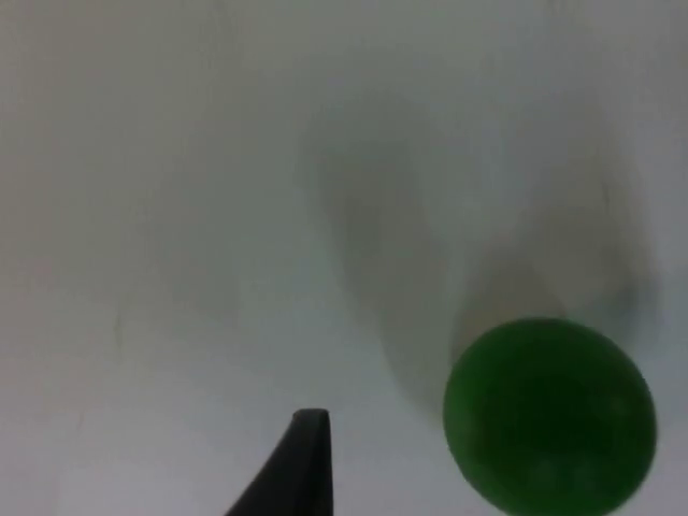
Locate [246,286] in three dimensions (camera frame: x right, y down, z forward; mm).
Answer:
(-23, 4, 149)

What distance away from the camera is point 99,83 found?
14.0cm

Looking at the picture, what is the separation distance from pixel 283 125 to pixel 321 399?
64 mm

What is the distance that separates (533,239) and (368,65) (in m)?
0.055

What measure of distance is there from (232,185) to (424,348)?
0.058 meters

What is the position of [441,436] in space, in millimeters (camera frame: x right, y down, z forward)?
(22, 40, 159)

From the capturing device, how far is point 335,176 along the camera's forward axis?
0.147m

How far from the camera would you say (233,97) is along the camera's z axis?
14.3cm

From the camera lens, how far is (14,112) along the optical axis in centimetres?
13.9

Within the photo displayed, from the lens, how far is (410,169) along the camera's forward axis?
14.8cm

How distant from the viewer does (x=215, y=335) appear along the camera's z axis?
150mm

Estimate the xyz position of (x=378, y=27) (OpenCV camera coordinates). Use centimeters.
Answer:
(0.7, -5.2, 14.3)

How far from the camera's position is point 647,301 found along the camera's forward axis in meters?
0.158

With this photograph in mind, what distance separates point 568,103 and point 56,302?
4.80 inches

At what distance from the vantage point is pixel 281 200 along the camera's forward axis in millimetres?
147

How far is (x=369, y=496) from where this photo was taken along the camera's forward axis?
16.0 cm

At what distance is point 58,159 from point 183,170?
2.6 centimetres

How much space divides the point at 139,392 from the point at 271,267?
0.136 feet
